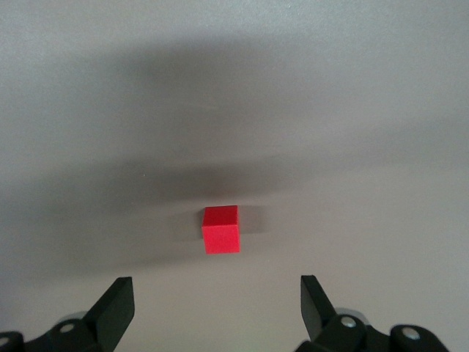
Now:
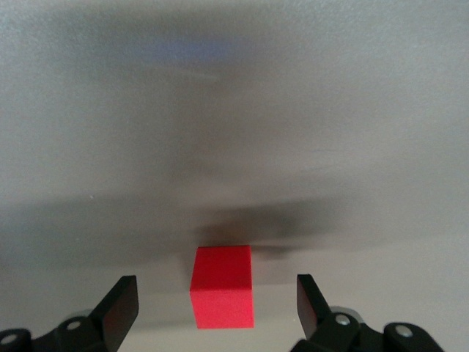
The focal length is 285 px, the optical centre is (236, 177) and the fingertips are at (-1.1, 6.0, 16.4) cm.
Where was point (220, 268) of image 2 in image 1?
[220, 216]
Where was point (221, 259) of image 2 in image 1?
[220, 212]
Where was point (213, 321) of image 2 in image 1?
[215, 248]
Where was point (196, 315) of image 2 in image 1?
[205, 243]
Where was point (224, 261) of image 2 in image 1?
[222, 213]
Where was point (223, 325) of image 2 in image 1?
[221, 250]
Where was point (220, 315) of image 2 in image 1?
[219, 243]
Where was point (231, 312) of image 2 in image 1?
[226, 241]
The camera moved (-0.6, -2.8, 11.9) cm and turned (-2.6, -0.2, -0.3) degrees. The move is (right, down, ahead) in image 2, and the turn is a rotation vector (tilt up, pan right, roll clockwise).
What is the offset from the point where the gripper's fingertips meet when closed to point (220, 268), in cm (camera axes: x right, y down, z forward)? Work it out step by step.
In image 1: (220, 216)
Lens distortion: small
Without the rotation = (220, 216) rotated by (2.6, 0.2, 0.3) degrees = (221, 203)
Shift in y = 203 − 268 = -65 px
Pixels from centre = 203 − 177 = 26 px
Depth = (focal length × move down − pixels from centre × move ahead) / shift = (285 × (-2.8) − 26 × 11.9) / (-65) = (-798 − 309.4) / (-65) = -1107.4 / (-65) = 17.0 cm
Right of the camera = (x − centre x) × depth / focal length = (220 − 236) × 17.0 / 285 = -1.0 cm
Down from the camera = (y − centre y) × depth / focal length = (268 − 177) × 17.0 / 285 = 5.4 cm
From the fingertips = (right, down, depth) − fingertips = (-1.0, 5.4, 17.0) − (-1.1, 6.0, 16.4) = (0.1, -0.6, 0.6) cm
Is that point where the fingertips would close? maybe
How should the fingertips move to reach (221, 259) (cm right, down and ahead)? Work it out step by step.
In image 1: (220, 212)
Lens distortion: small
Without the rotation = (220, 212) rotated by (2.6, 0.2, 0.3) degrees = (221, 199)
Shift in y = 199 − 259 = -60 px
Pixels from centre = 199 − 177 = 22 px
Depth = (focal length × move down − pixels from centre × move ahead) / shift = (285 × (-2.8) − 22 × 11.9) / (-60) = (-798 − 261.8) / (-60) = -1059.8 / (-60) = 17.7 cm
Right of the camera = (x − centre x) × depth / focal length = (221 − 236) × 17.7 / 285 = -0.9 cm
Down from the camera = (y − centre y) × depth / focal length = (259 − 177) × 17.7 / 285 = 5.1 cm
From the fingertips = (right, down, depth) − fingertips = (-0.9, 5.1, 17.7) − (-1.1, 6.0, 16.4) = (0.2, -0.9, 1.3) cm
Is that point where the fingertips would close? maybe
